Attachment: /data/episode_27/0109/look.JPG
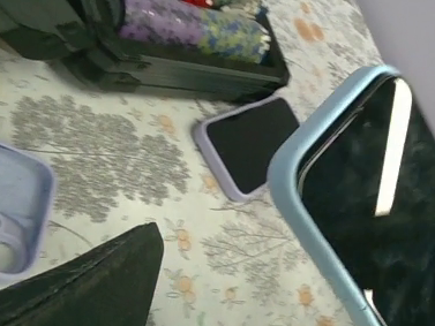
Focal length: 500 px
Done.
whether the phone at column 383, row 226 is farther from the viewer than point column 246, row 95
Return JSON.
{"value": false}

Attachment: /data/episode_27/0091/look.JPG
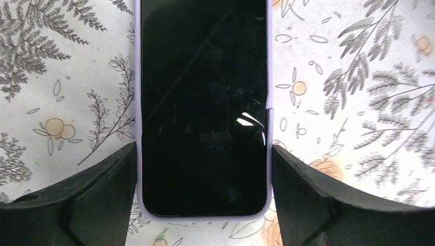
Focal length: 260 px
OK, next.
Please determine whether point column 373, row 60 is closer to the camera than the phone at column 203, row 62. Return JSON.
{"value": false}

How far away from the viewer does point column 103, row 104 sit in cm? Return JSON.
{"value_cm": 15}

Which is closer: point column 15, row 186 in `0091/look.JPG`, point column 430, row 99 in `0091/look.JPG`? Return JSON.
{"value": "point column 15, row 186 in `0091/look.JPG`"}

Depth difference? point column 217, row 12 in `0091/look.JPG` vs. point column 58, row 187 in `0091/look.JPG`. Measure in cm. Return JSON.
{"value_cm": 6}

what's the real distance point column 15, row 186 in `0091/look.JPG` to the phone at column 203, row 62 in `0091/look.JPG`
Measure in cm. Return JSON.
{"value_cm": 13}

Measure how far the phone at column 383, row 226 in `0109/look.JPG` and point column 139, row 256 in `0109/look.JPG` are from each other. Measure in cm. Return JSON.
{"value_cm": 9}

